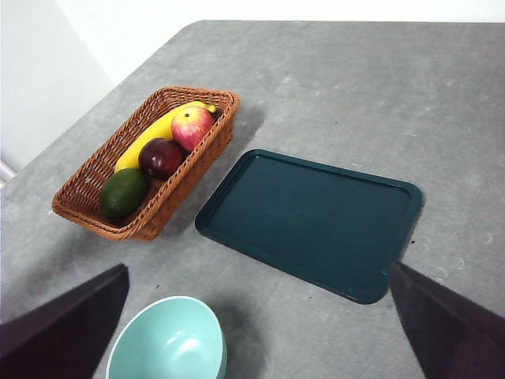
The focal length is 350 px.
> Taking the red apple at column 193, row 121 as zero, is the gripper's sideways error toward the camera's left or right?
Right.
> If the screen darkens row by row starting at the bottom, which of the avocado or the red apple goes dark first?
The avocado.
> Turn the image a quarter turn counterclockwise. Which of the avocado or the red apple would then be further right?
The avocado.
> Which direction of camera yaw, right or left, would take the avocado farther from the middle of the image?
Right.
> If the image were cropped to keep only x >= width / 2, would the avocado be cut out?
Yes.
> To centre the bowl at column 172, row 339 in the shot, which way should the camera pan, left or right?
Left.
